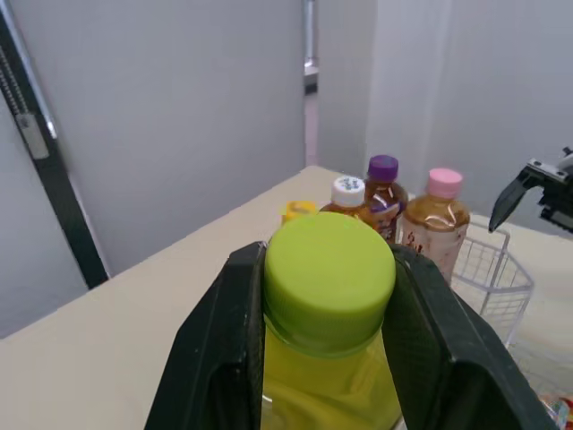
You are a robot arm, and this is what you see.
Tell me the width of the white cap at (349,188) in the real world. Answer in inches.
1.2
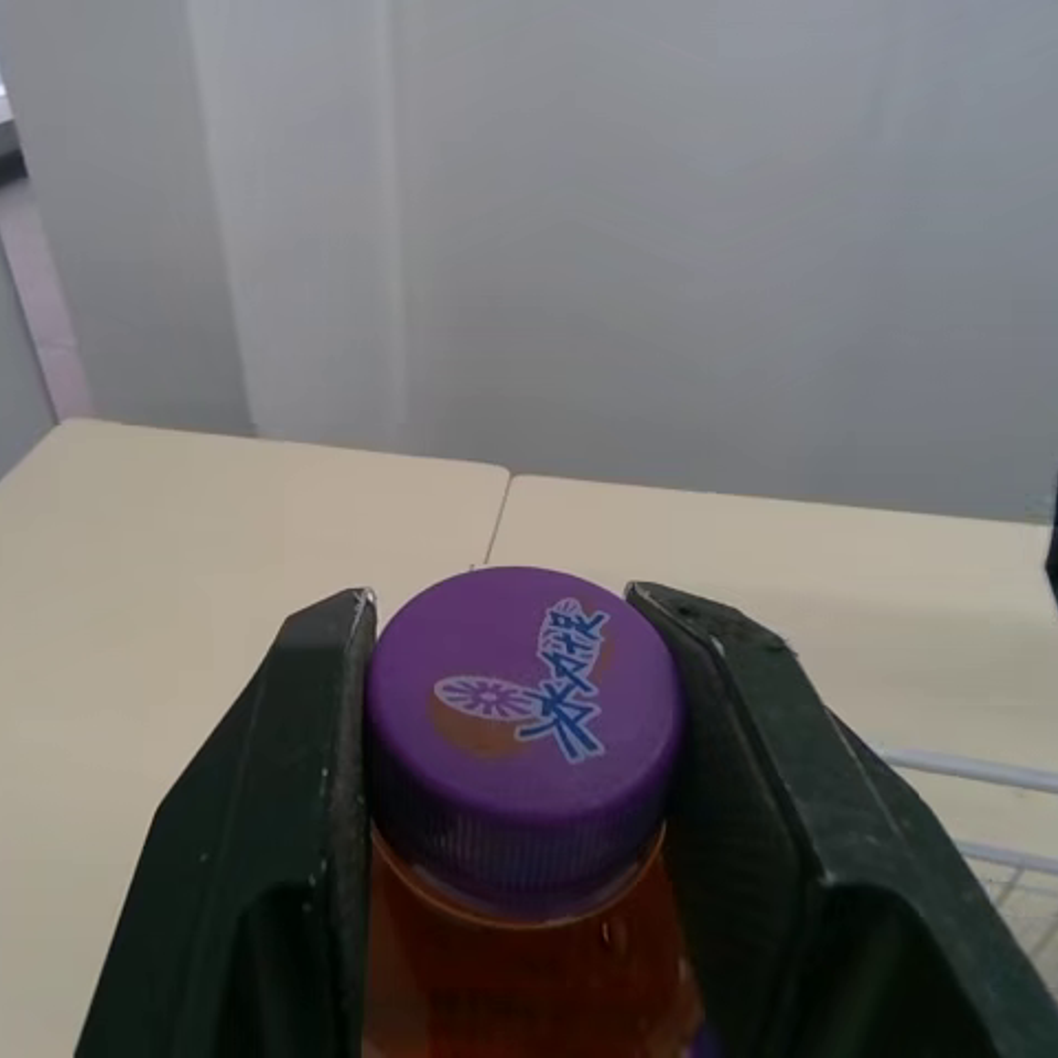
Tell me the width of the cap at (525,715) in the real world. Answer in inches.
1.1
